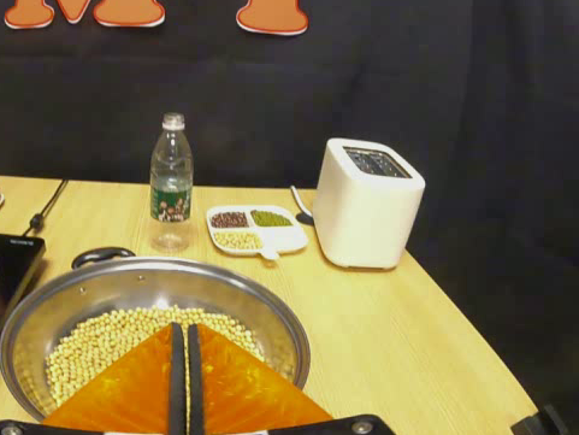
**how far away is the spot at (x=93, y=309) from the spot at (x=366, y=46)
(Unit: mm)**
The vector from the spot at (x=366, y=46) to the spot at (x=93, y=309) has a length of 842 mm.

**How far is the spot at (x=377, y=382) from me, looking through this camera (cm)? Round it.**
The depth of the spot at (x=377, y=382) is 38 cm.

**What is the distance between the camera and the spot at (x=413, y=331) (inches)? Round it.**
The spot at (x=413, y=331) has a depth from the camera of 19 in.

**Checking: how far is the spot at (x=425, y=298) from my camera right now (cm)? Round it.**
From the lens, the spot at (x=425, y=298) is about 54 cm away.

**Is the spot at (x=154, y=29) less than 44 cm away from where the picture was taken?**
no

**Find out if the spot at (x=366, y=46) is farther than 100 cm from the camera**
no

